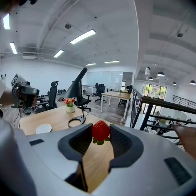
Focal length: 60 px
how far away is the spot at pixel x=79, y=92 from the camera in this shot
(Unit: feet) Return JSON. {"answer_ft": 1.5}
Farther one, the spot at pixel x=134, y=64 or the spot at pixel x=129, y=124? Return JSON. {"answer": "spot at pixel x=134, y=64"}
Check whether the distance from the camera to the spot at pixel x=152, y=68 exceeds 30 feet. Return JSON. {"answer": false}
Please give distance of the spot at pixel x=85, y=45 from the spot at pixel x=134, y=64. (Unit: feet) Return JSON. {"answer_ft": 13.9}
